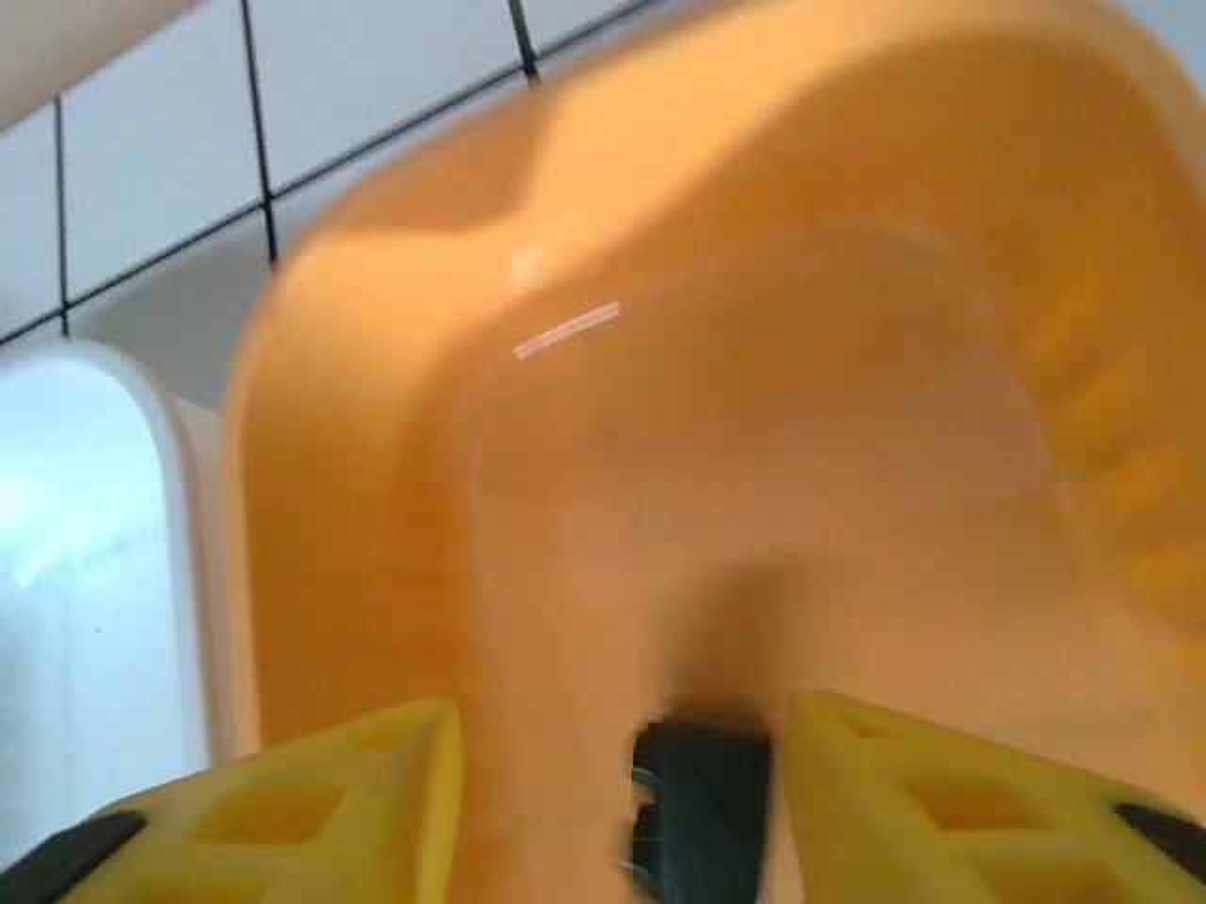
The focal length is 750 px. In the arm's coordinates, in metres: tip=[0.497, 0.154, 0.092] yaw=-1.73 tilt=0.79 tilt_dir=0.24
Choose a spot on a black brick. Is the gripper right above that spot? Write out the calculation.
Black brick: pixel (703, 807)
Where the gripper would land: (744, 698)
Error right in the image: about -0.003 m
Error up in the image: about -0.017 m
Image right, in the arm's axes = (cos(yaw), sin(yaw)) = (cos(-1.73), sin(-1.73)) = (-0.159, -0.987)
Image up, in the arm's axes = (-sin(yaw), cos(yaw)) = (0.987, -0.159)
Move = error right * image right + error up * image up = -0.003 * (-0.159, -0.987) + (-0.017) * (0.987, -0.159) = (-0.016, 0.006) m
Target = tip + move = (0.497, 0.154) + (-0.016, 0.006) = (0.481, 0.160) m
Distance to move = sqrt((-0.016)^2 + 0.006^2) = 0.017 m
Lined up (within 0.02 m)? 0.017 < 0.02, so yes
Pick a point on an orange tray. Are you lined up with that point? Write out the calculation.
Orange tray: pixel (792, 338)
Where the gripper would land: (744, 698)
Error right in the image: about 0.017 m
Error up in the image: about 0.079 m
Image right, in the arm's axes = (cos(yaw), sin(yaw)) = (cos(-1.73), sin(-1.73)) = (-0.159, -0.987)
Image up, in the arm's axes = (-sin(yaw), cos(yaw)) = (0.987, -0.159)
Move = error right * image right + error up * image up = 0.017 * (-0.159, -0.987) + 0.079 * (0.987, -0.159) = (0.075, -0.029) m
Target = tip + move = (0.497, 0.154) + (0.075, -0.029) = (0.572, 0.125) m
Distance to move = sqrt(0.075^2 + (-0.029)^2) = 0.080 m
Lined up (within 0.02 m)? 0.080 >= 0.02, so no
